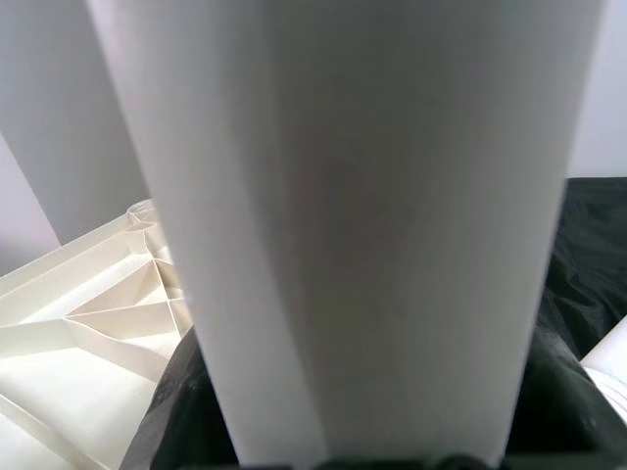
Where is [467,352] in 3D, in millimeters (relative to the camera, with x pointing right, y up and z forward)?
(22, -17, 55)

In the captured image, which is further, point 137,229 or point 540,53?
point 137,229

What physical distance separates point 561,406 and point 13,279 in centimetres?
50.5

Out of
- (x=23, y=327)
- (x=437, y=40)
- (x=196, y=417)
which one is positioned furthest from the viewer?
(x=23, y=327)

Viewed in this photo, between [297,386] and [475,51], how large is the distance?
0.05 metres

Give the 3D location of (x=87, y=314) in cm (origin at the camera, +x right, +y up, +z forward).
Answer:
(-19.2, -7.3, 33.5)

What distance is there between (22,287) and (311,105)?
1.632 ft

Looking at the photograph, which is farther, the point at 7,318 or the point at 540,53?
the point at 7,318

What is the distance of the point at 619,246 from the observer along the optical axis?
1.199ft

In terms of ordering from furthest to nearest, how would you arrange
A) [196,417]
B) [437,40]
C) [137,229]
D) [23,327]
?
1. [137,229]
2. [23,327]
3. [196,417]
4. [437,40]

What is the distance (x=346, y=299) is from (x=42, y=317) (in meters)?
0.41

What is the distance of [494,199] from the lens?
4.7 cm

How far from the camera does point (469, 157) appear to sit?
1.76 inches

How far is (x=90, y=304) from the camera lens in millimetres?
358

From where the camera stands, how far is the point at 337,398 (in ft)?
0.19

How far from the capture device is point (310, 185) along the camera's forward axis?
45 millimetres

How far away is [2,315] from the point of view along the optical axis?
379 mm

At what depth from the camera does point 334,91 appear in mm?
42

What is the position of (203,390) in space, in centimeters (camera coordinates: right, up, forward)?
(-1.8, -2.7, 6.6)

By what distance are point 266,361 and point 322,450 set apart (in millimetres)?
18

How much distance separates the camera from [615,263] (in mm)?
342
